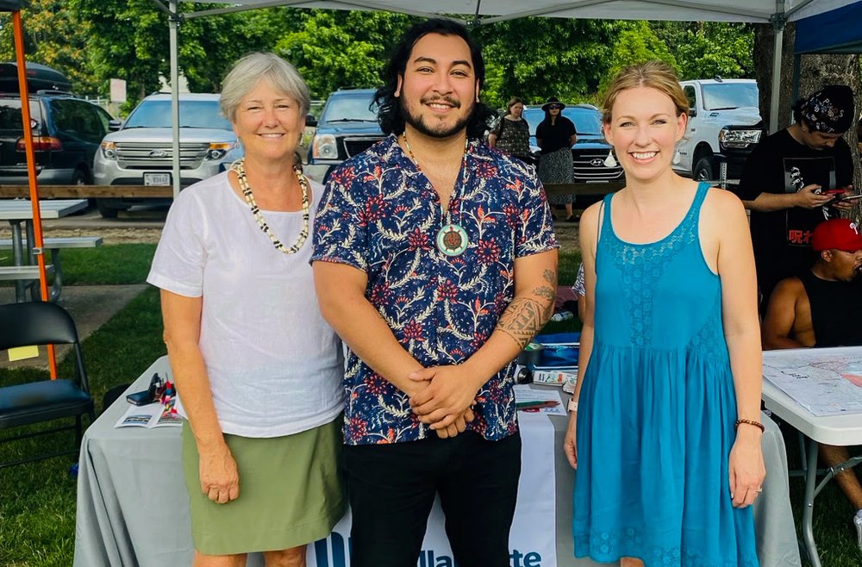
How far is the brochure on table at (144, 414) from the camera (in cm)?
245.3
